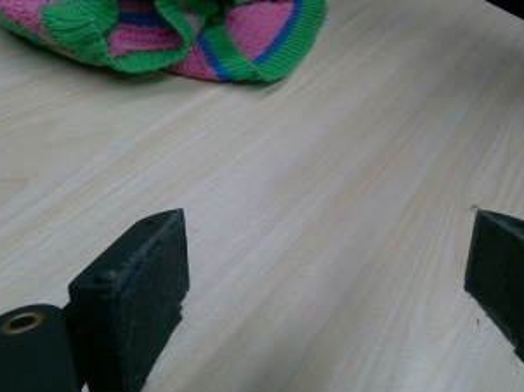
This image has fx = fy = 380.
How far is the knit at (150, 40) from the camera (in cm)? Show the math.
Actual size ~ 16.7 cm
Edge pixels: (32, 40), (313, 40)
Size in the image = 313 - 32 = 281 px
Depth = focal length * actual size / size in the image = 380 * 16.7 / 281 = 22.6 cm
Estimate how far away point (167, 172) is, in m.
0.171
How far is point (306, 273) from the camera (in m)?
0.157
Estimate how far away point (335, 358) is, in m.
0.138
